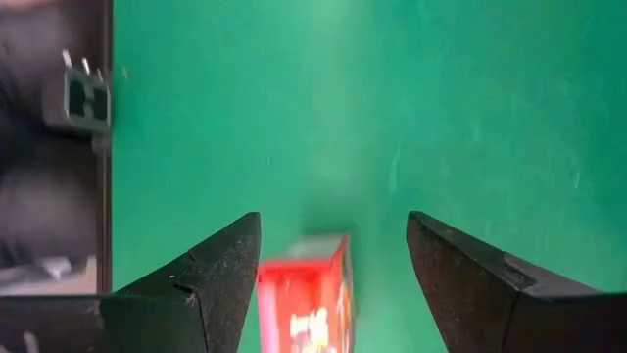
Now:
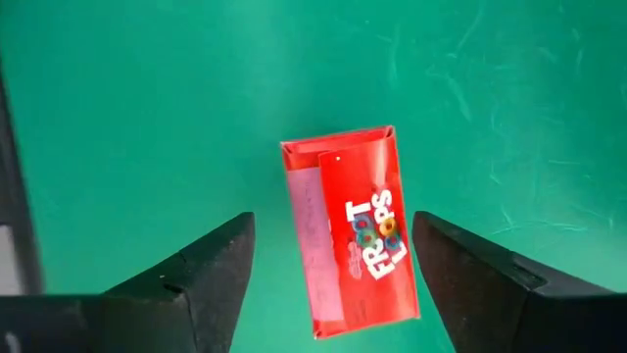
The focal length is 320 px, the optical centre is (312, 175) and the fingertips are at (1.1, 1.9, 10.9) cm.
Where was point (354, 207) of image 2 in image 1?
[297, 320]
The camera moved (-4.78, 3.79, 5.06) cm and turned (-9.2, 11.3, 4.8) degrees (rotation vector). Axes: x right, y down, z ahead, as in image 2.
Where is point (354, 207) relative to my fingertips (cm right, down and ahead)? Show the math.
Same point in image 1: (297, 320)
Lens distortion: small
Corrected for the turn = (297, 320) rotated by (9.2, -11.3, -4.8) degrees = (245, 268)
Parallax in x = 245 - 354 = -109 px
Pixels from centre = 245 - 312 = -67 px
Depth = (focal length · move right - pixels from centre · move ahead) / parallax = (320 · (-4.78) - (-67) · 5.06) / (-109) = (-1529.6 - (-339.02)) / (-109) = -1190.58 / (-109) = 10.9 cm
Right of the camera = (x - centre x) · depth / focal length = (354 - 312) · 10.9 / 320 = 1.4 cm
Down from the camera = (y - centre y) · depth / focal length = (207 - 175) · 10.9 / 320 = 1.1 cm
Offset = (right, down, depth) - fingertips = (1.4, 1.1, 10.9) - (1.1, 1.9, 10.9) = (0.3, -0.8, 0.0) cm
Would closing now pinch that exact spot? yes
